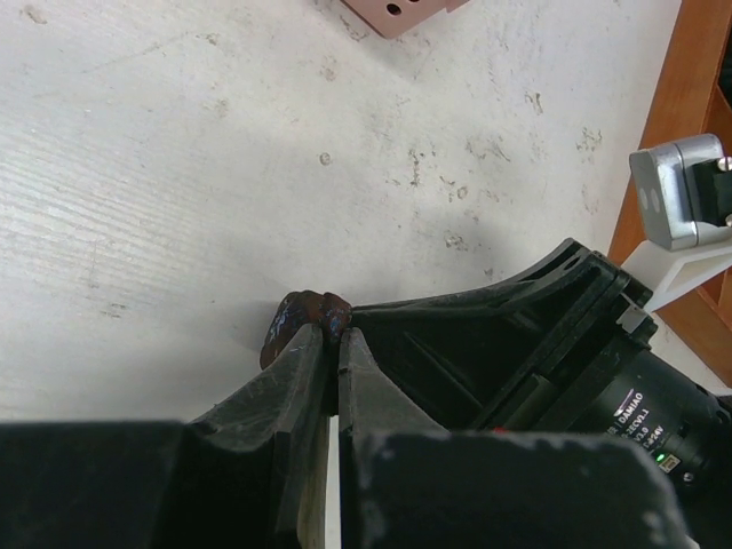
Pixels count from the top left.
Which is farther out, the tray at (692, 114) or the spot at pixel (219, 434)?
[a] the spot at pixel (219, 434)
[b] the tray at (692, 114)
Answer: b
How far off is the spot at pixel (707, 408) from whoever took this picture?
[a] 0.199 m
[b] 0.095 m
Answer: a
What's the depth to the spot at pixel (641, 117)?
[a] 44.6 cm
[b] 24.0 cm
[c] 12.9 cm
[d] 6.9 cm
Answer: a
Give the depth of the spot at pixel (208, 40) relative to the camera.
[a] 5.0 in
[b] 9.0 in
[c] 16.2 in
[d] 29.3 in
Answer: b
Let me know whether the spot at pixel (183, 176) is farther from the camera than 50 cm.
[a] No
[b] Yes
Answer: a
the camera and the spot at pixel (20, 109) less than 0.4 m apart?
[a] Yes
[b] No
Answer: a
